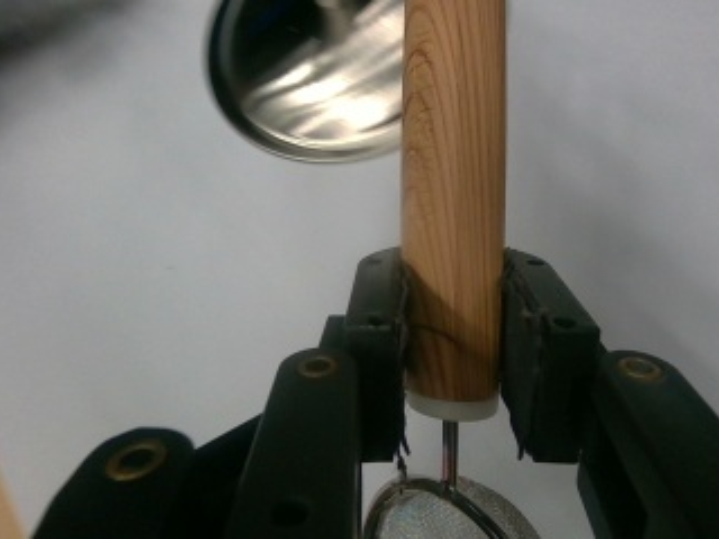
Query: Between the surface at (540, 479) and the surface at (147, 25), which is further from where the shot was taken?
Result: the surface at (147, 25)
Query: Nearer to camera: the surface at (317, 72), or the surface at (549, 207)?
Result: the surface at (549, 207)
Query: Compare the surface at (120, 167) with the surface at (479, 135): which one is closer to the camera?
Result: the surface at (479, 135)
